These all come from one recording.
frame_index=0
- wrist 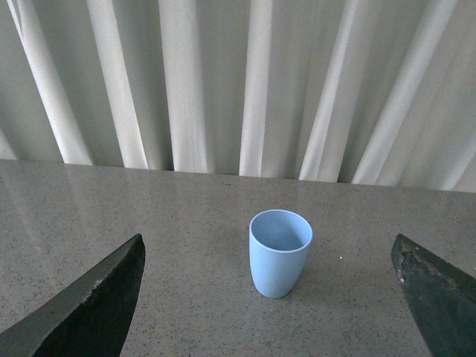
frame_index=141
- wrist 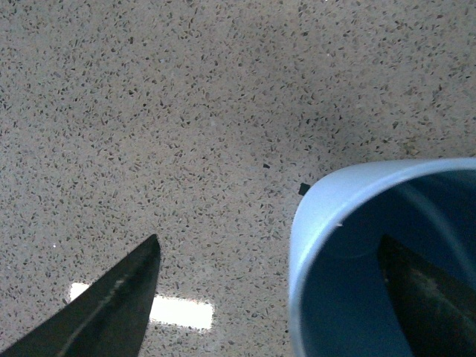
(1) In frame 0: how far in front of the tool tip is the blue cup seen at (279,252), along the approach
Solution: 173 mm
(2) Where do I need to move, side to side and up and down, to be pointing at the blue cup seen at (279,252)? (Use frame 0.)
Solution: Right: 38 mm, then down: 166 mm
